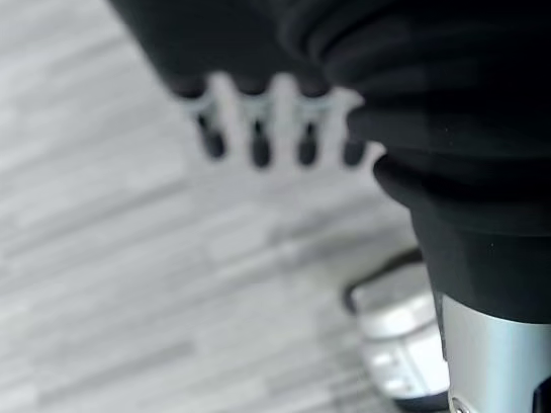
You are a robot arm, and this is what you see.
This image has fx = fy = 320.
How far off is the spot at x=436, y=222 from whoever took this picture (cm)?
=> About 8.8 cm.
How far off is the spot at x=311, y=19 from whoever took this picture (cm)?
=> About 7.7 cm.
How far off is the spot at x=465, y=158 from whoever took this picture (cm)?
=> About 7.5 cm.
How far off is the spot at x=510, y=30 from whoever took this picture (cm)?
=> About 6.5 cm.
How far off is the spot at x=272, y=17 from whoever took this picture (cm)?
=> About 8.8 cm.
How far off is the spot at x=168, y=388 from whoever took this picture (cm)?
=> About 54.3 cm.
